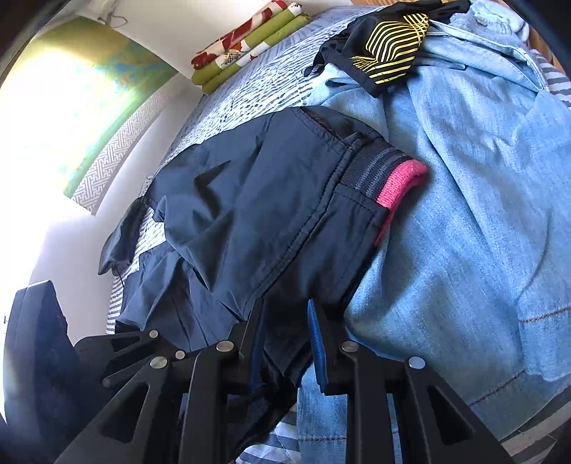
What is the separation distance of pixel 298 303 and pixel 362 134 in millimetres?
123

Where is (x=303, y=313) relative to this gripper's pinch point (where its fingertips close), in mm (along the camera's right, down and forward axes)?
(7, 5, -8)

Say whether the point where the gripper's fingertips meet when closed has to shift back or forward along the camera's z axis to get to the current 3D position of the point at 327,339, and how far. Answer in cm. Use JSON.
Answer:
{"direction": "back", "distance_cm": 4.7}

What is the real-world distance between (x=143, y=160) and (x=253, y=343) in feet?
4.482

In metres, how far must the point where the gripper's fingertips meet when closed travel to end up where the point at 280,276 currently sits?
0.016

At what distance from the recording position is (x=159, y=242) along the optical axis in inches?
17.42

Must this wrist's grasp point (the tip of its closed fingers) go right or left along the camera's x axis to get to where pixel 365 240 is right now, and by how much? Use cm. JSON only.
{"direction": "right", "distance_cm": 4.1}

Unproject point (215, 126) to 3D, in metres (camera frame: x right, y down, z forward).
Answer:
(-0.216, -0.341, 0.557)

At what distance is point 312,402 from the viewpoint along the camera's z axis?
0.100 metres

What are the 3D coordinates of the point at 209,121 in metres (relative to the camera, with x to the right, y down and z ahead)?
(-0.277, -0.422, 0.651)

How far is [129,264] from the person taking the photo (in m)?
0.556

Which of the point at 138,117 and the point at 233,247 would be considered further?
the point at 138,117

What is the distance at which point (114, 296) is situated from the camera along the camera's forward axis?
2.099 ft

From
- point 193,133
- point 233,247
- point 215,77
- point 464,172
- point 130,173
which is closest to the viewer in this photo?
point 464,172

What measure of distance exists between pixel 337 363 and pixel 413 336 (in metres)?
0.045

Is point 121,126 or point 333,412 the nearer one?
point 333,412

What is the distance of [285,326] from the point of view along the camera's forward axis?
120mm

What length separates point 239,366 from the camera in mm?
70

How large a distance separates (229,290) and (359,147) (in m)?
0.132

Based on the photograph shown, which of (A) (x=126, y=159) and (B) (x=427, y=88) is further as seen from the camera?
(A) (x=126, y=159)

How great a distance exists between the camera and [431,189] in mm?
109

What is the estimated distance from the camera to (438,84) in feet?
0.360

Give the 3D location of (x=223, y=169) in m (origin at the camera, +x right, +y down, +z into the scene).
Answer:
(-0.077, -0.087, 0.245)

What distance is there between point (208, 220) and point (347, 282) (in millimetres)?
154

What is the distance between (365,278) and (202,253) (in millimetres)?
128

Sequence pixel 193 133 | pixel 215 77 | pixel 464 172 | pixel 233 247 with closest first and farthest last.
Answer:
pixel 464 172
pixel 233 247
pixel 193 133
pixel 215 77

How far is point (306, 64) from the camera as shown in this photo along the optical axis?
1.187 ft
